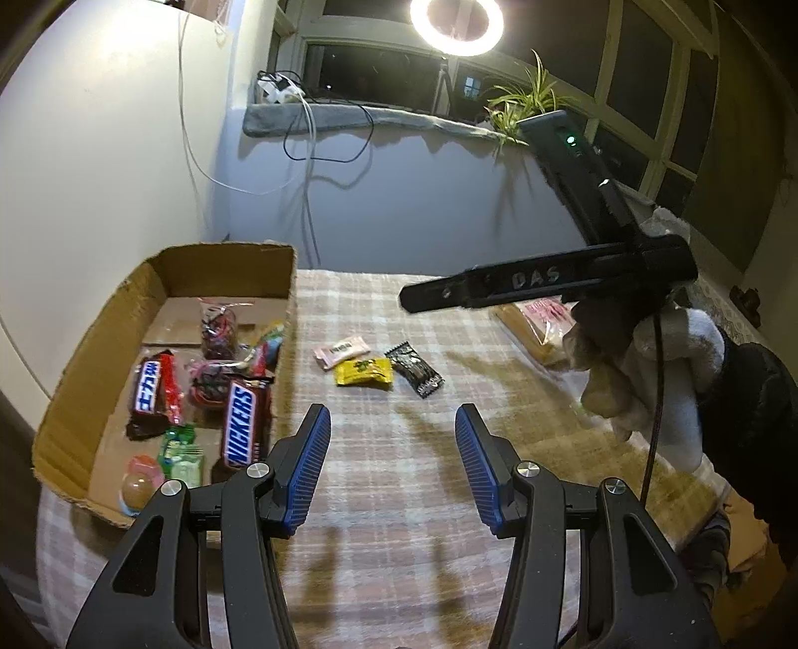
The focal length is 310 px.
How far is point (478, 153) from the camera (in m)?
0.637
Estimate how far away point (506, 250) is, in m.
0.832
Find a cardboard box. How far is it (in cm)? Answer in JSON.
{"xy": [150, 321], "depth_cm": 24.3}
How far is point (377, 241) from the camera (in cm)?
76.2
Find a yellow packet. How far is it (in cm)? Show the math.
Location: (353, 373)
Endpoints: (334, 372), (392, 371)
Size in pixels = sqrt((392 - 334)**2 + (372 - 371)**2) = 58 px
Physical size ~ 4.8 cm
Depth = focal length * physical size / size in pixels = 310 * 4.8 / 58 = 25.7 cm
